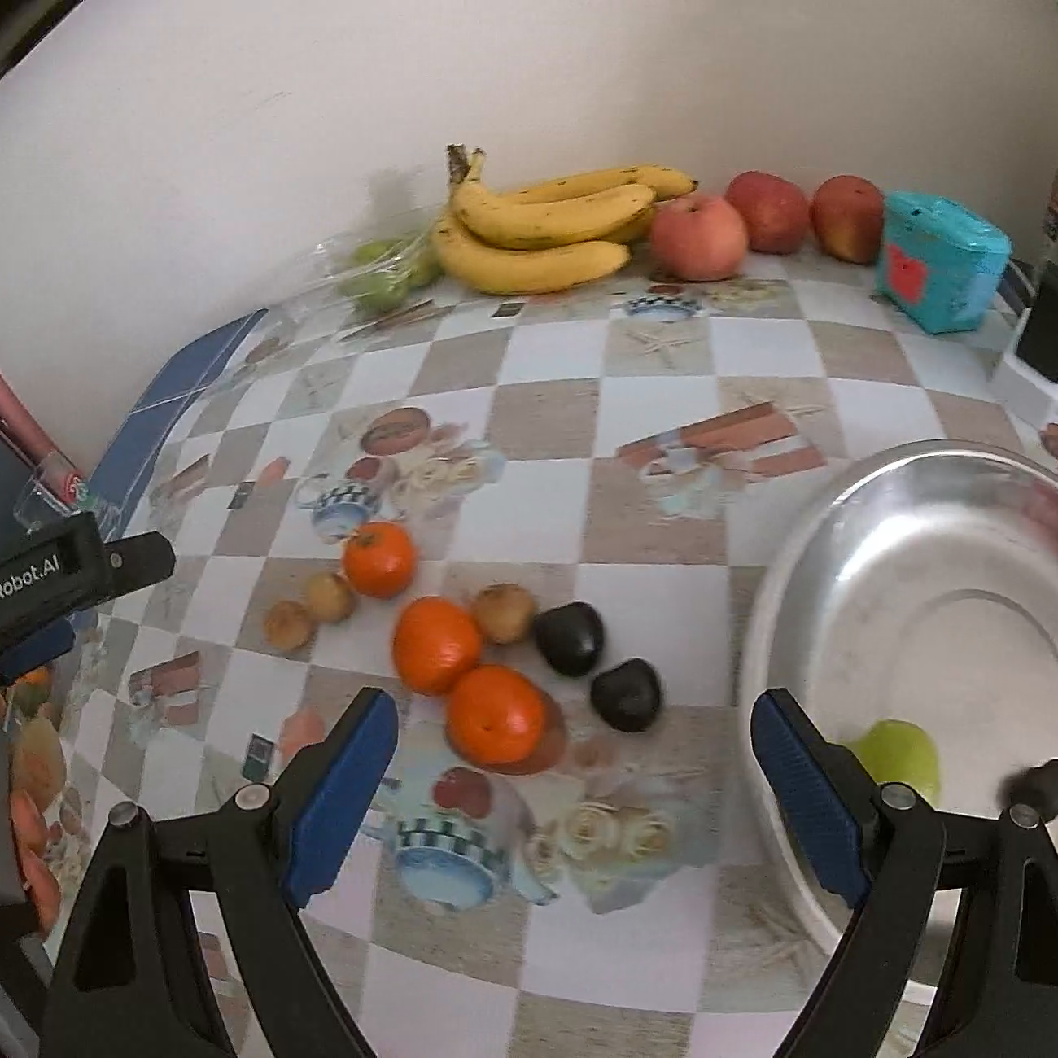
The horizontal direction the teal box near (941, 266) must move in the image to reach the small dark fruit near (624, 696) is left.
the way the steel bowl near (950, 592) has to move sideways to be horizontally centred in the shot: left.
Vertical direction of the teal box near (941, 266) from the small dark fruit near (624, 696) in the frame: up
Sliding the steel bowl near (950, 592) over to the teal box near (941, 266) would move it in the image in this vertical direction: up.
